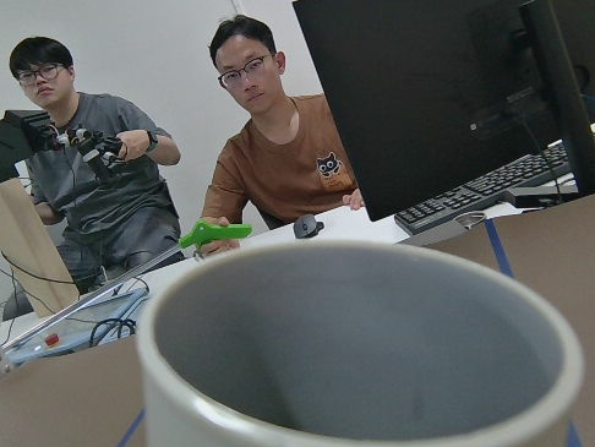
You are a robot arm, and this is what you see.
Prompt: What is the depth value of pixel (454,14) in metres? Answer in JSON.
Response: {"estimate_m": 0.742}

Prompt: In this image, is the cup near (358,369) over 0.2 m away from the camera? Answer in JSON.
Response: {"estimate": false}

Prompt: Please verify whether the lens is less than 2 m from the monitor near (480,63). Answer in JSON.
Response: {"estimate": true}

Prompt: Say how much deeper pixel (52,285) sits than pixel (314,317). Use metres. Answer in JSON.
Response: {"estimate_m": 1.454}

Prompt: Compute the depth of pixel (159,33) in camera coordinates. Use metres. Answer in JSON.
Response: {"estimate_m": 2.594}

Prompt: 0.06 m: is pixel (392,374) farther than that from the camera? Answer in JSON.
Response: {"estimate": true}

Prompt: Do you think pixel (217,0) or pixel (387,227) is closer to the camera? Answer in JSON.
Response: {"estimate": "pixel (387,227)"}

